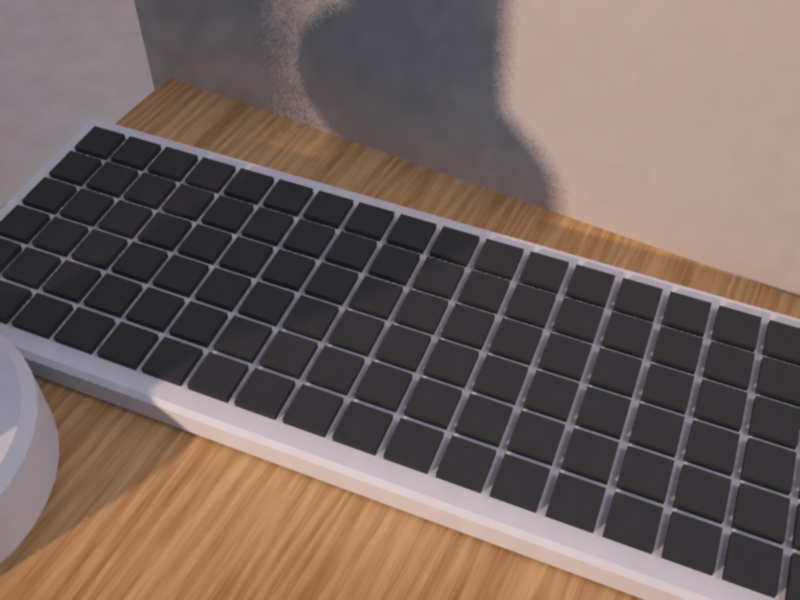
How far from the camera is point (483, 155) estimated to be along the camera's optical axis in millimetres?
410

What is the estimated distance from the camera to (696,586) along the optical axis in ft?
0.933

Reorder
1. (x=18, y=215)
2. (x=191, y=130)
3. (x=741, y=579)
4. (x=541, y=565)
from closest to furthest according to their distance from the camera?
(x=741, y=579), (x=541, y=565), (x=18, y=215), (x=191, y=130)

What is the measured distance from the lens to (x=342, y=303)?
0.357 m

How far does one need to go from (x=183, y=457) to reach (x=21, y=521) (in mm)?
57

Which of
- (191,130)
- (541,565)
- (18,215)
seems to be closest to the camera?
(541,565)

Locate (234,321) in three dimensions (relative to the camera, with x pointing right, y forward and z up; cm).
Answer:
(-6.3, 34.8, -0.8)

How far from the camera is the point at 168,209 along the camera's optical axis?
1.272 ft

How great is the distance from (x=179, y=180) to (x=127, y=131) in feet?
0.150

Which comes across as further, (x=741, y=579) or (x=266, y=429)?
(x=266, y=429)

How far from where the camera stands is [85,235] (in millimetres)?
381

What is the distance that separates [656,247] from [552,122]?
0.073 meters

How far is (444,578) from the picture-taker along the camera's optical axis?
0.983ft

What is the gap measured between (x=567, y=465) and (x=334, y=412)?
82 millimetres

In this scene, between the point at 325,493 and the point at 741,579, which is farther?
the point at 325,493

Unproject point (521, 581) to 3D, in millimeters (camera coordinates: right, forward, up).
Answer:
(40, 299, -92)

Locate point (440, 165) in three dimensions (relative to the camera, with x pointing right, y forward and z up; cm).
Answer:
(1.9, 42.7, 6.3)

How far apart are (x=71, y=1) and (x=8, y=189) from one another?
67.0cm

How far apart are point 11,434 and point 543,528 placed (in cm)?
17.3

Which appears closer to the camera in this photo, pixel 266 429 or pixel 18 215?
pixel 266 429

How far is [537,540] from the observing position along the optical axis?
295mm

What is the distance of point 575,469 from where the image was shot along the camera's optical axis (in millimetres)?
308

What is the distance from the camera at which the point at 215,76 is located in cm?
45.9
